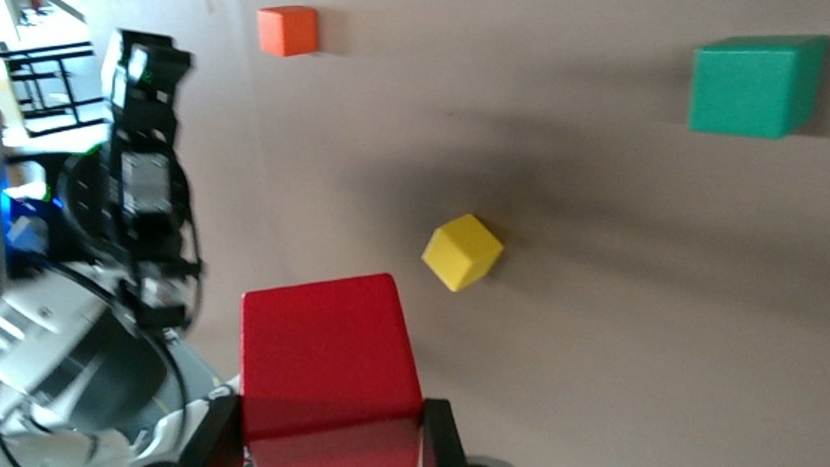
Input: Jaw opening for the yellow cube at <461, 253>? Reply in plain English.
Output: The estimated width of the yellow cube at <461, 253> is 67 mm.
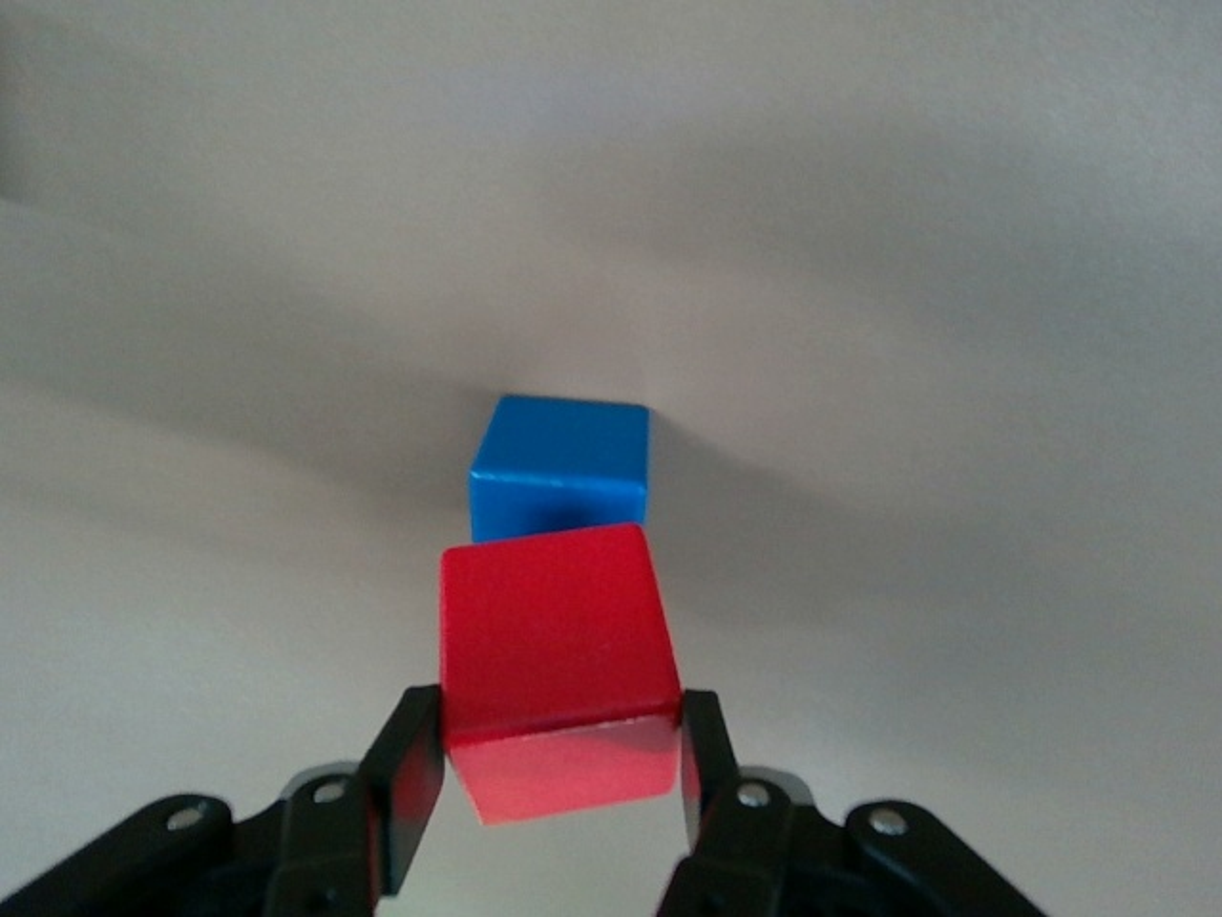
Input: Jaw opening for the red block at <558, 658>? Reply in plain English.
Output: The estimated width of the red block at <558, 658> is 48 mm.
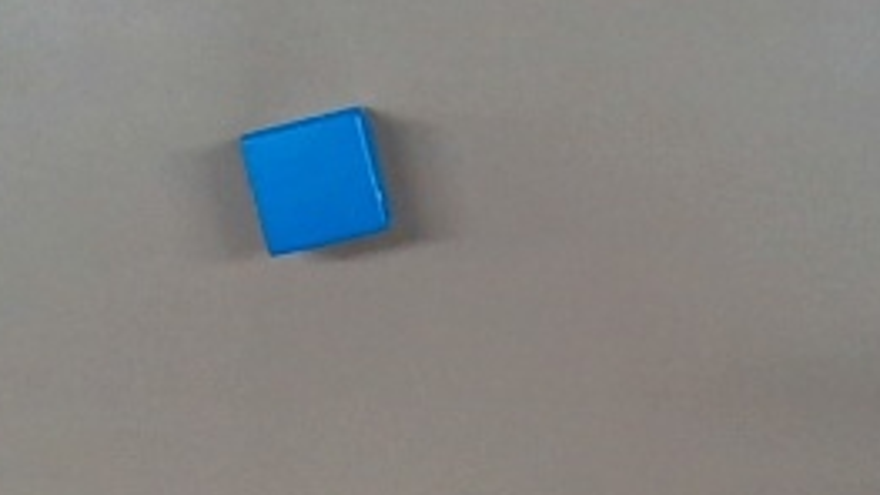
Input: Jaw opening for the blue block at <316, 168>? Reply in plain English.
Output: The estimated width of the blue block at <316, 168> is 51 mm.
